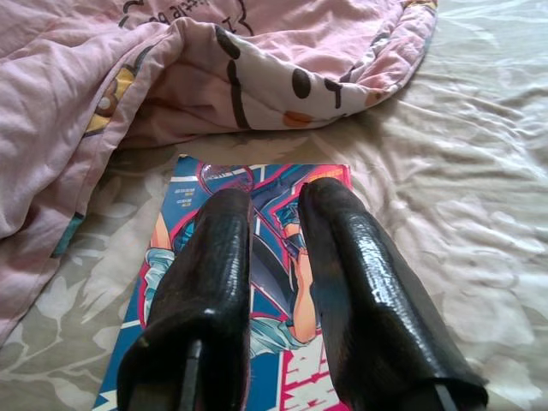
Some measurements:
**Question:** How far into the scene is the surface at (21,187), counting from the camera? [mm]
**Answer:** About 210 millimeters.

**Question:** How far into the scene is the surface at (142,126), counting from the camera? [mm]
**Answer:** About 313 millimeters.

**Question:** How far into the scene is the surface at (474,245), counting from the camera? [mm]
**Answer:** About 240 millimeters.

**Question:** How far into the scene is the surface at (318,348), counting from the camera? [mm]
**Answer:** About 194 millimeters.

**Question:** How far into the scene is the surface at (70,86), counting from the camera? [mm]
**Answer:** About 232 millimeters.

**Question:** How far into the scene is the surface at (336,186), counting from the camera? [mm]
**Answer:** About 90 millimeters.

